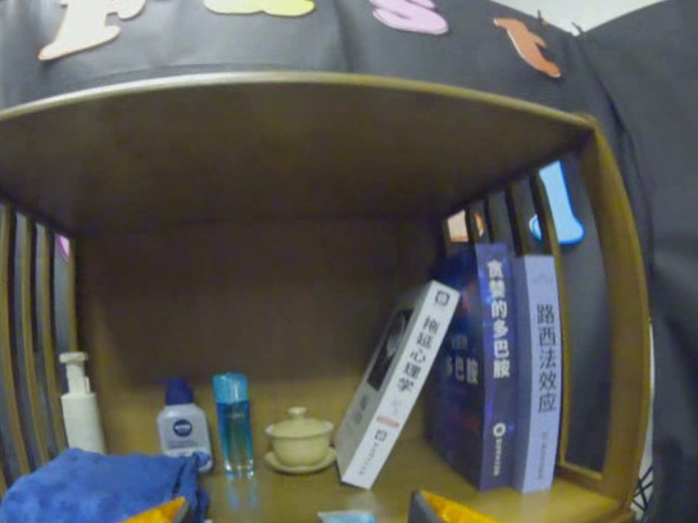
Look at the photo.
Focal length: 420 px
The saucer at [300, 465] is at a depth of 41.1 centimetres.
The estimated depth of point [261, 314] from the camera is 54.4 centimetres.
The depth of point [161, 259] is 52.8 centimetres.
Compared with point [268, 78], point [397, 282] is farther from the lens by 35.1 centimetres.
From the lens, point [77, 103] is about 22.4 centimetres away.
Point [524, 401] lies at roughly 33.6 centimetres from the camera.
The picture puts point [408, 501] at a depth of 32.7 centimetres.
